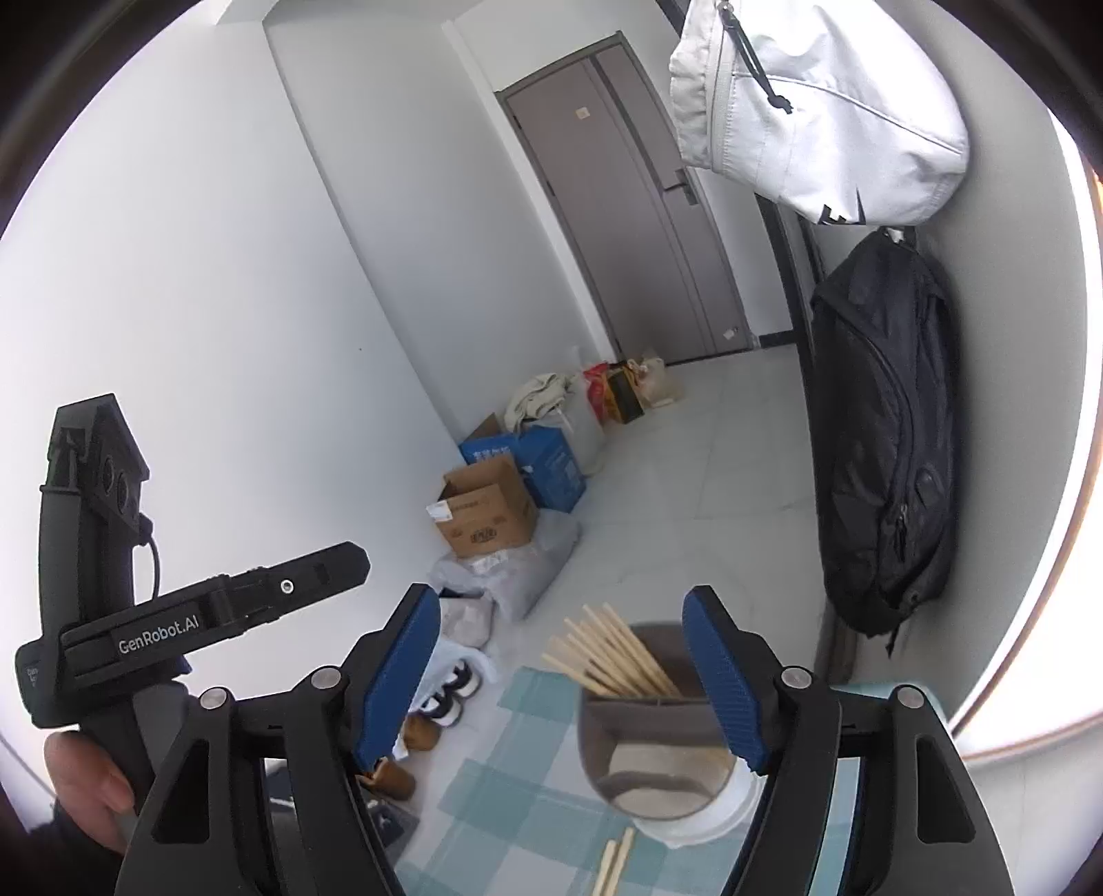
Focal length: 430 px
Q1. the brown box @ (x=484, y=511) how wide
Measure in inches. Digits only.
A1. 11.5

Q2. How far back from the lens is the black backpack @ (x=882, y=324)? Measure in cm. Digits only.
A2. 27.0

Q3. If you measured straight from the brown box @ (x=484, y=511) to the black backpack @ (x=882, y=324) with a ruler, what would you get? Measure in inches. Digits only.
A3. 42.4

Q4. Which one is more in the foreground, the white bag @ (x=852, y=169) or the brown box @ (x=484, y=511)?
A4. white bag

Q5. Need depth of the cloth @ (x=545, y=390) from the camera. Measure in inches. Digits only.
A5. 58.6

